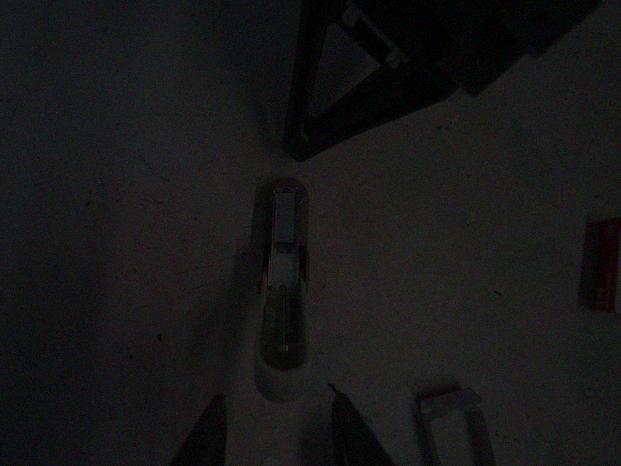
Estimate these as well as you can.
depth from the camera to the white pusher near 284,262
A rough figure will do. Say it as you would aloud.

fourteen centimetres

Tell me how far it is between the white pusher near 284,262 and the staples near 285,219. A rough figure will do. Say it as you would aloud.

two centimetres

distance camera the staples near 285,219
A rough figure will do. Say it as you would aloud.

fifteen centimetres

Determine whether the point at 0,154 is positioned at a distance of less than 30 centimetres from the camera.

yes

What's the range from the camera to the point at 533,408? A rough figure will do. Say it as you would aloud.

seventeen centimetres

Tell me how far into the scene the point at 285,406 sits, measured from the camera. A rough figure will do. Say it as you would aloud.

fifteen centimetres

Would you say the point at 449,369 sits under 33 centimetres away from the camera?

yes

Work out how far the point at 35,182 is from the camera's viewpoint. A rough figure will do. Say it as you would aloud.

fifteen centimetres

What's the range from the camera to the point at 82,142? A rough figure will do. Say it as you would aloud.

sixteen centimetres

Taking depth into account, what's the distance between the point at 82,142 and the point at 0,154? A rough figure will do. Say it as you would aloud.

five centimetres

